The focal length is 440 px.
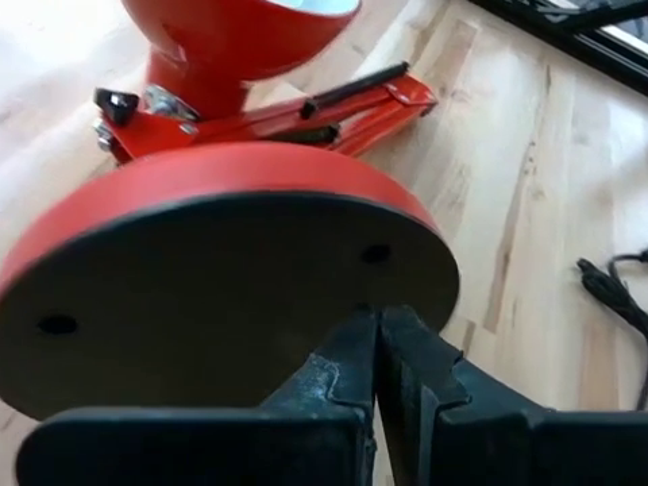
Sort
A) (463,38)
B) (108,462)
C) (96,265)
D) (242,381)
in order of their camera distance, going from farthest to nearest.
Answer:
(463,38) → (242,381) → (96,265) → (108,462)

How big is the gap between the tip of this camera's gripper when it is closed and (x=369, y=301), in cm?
1.8

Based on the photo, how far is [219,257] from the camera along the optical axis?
4.10 inches

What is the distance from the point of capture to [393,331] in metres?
0.085

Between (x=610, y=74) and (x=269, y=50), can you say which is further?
(x=610, y=74)

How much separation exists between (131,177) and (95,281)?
2.5cm

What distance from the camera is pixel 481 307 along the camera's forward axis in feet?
0.936

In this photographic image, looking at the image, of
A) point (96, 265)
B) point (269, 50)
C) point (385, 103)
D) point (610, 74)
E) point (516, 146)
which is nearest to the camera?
point (96, 265)

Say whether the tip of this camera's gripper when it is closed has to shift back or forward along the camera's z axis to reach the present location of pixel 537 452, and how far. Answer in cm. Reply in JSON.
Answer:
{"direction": "back", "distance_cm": 7.4}

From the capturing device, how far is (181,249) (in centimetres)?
10.0

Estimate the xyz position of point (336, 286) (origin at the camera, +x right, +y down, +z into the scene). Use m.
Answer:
(0.004, 0.012, 0.120)

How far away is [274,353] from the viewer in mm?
131

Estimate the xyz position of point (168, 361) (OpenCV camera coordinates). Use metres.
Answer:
(-0.044, 0.033, 0.123)

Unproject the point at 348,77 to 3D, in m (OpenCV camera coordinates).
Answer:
(0.022, -0.146, 0.387)

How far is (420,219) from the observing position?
0.384 ft

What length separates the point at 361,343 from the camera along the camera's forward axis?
0.079 m

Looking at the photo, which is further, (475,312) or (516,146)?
(516,146)

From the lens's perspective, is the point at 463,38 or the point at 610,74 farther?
the point at 610,74

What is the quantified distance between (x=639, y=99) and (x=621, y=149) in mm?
142

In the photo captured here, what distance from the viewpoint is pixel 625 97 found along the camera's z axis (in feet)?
1.724

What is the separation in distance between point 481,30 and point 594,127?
0.176 meters

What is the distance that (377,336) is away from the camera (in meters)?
0.086

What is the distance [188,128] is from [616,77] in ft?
1.879

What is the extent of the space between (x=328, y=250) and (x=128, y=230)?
0.046 metres

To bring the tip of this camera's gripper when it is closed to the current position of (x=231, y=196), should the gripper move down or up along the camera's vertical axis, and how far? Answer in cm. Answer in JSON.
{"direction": "up", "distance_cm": 3.0}

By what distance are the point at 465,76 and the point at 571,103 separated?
13.6cm

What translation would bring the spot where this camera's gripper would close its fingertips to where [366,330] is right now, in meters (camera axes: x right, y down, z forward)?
(-0.005, -0.003, -0.023)
